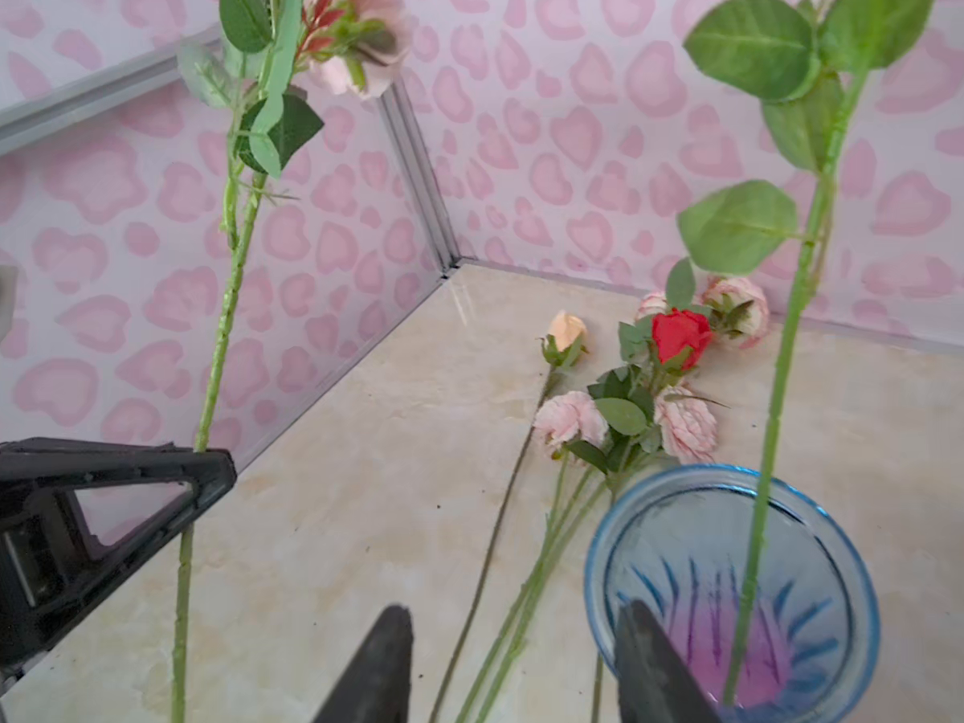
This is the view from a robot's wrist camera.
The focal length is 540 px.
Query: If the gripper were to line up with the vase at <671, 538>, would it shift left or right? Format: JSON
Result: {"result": "right"}
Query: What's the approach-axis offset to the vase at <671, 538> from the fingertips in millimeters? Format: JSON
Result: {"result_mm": 109}
